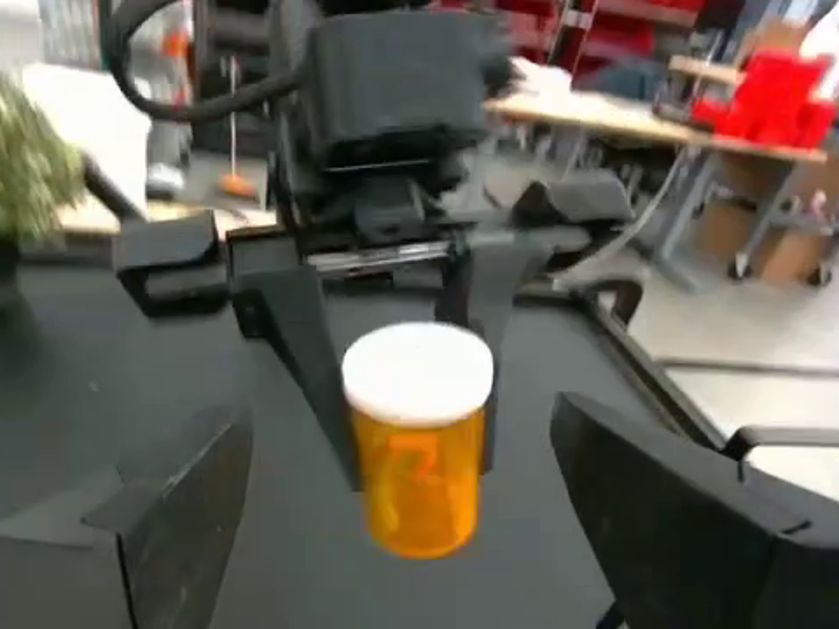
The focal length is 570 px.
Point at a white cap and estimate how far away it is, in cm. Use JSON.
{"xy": [416, 367], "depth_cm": 16.2}
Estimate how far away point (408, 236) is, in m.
0.21
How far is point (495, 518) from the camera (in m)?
0.42
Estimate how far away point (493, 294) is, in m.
0.20
